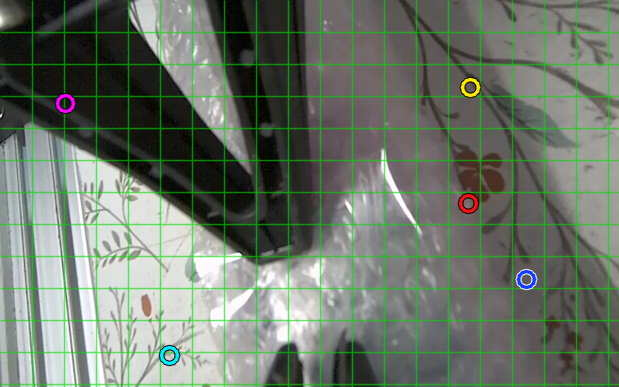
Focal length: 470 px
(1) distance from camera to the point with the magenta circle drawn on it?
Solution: about 82 millimetres
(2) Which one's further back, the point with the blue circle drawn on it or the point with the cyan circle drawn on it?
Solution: the point with the cyan circle drawn on it
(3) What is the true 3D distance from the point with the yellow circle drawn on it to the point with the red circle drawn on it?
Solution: about 35 millimetres
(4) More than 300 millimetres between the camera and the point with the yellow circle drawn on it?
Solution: no
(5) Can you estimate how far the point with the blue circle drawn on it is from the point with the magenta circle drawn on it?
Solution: about 126 millimetres
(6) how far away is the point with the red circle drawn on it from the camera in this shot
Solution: about 148 millimetres
